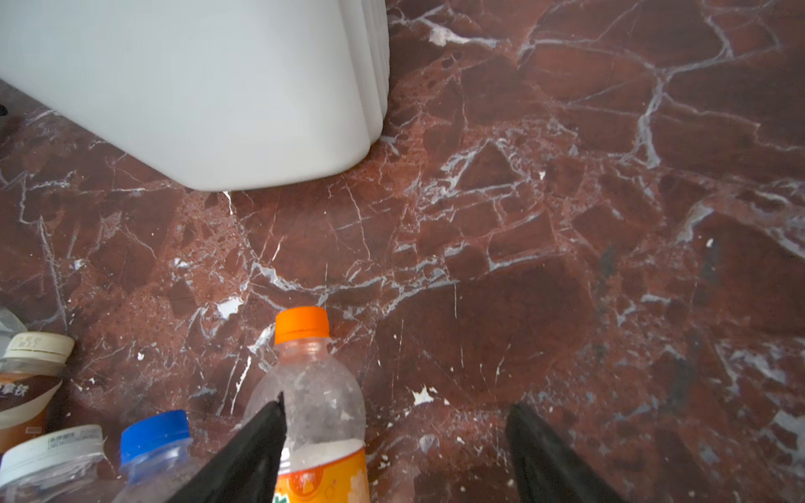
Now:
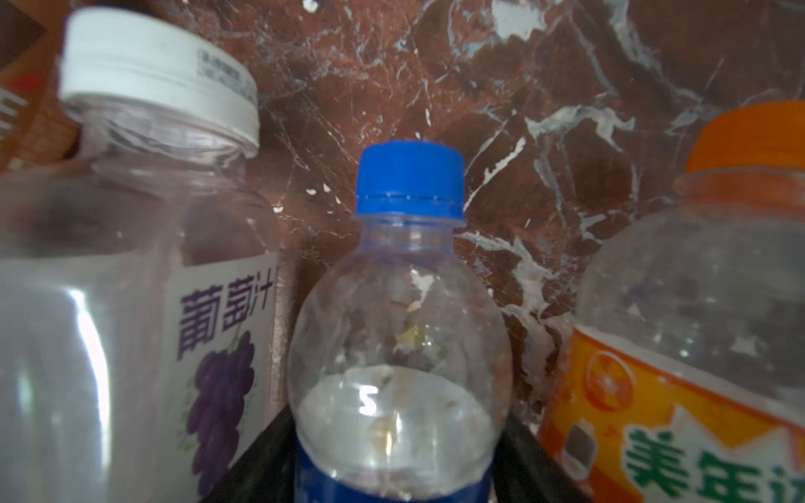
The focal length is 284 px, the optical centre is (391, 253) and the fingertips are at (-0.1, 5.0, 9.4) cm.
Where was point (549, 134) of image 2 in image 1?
[261, 347]
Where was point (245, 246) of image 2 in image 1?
out of view
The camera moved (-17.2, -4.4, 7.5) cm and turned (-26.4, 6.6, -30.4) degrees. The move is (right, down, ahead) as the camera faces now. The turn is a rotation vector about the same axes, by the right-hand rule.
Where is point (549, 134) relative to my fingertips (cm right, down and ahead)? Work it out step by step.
In image 1: (261, 347)
Lens distortion: small
Without the rotation = (261, 347) rotated by (26.4, -6.6, 30.4) degrees = (221, 126)
Parallax in x = 221 - 549 = -328 px
Pixels from centre = 221 - 391 = -170 px
Depth = (focal length * move right - pixels from centre * move ahead) / parallax = (284 * (-17.2) - (-170) * 7.5) / (-328) = (-4884.8 - (-1275)) / (-328) = -3609.8 / (-328) = 11.0 cm
Right of the camera ≈ 6.1 cm
Down from the camera ≈ -4.3 cm
From the fingertips = (right, down, depth) - fingertips = (6.1, -4.3, 11.0) - (-0.1, 5.0, 9.4) = (6.2, -9.3, 1.6) cm
Would closing now pinch that exact spot? no
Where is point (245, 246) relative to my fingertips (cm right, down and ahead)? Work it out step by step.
In image 1: out of view, so can't triangulate
Depth ≈ 8.1 cm
Right of the camera = (x - centre x) * depth / focal length = (245 - 391) * 8.1 / 284 = -4.2 cm
Down from the camera = (y - centre y) * depth / focal length = (246 - 253) * 8.1 / 284 = -0.2 cm
From the fingertips = (right, down, depth) - fingertips = (-4.2, -0.2, 8.1) - (-0.1, 5.0, 9.4) = (-4.1, -5.2, -1.3) cm
Would closing now pinch that exact spot? no
